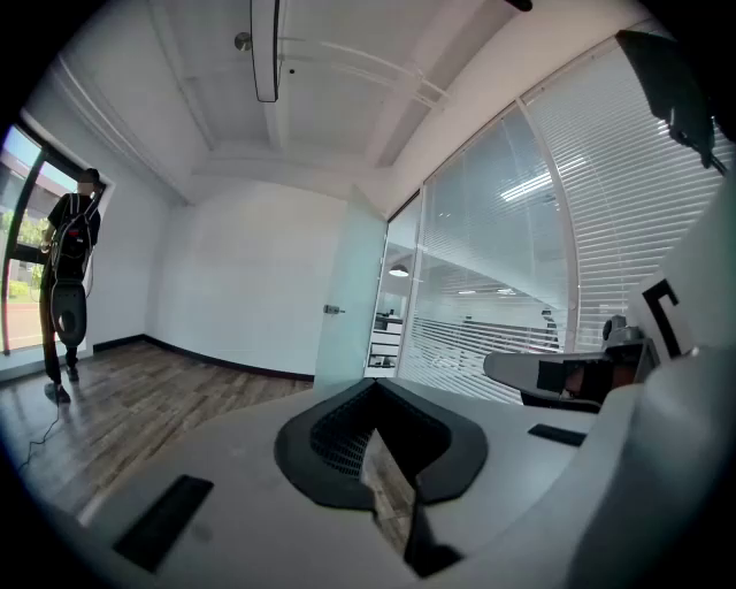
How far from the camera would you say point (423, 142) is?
1.59 m
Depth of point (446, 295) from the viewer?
1.02 m
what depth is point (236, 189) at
1.80 m
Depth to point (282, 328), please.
2.00 m
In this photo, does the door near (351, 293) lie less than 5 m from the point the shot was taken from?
yes
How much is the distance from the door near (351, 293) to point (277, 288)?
0.95 m
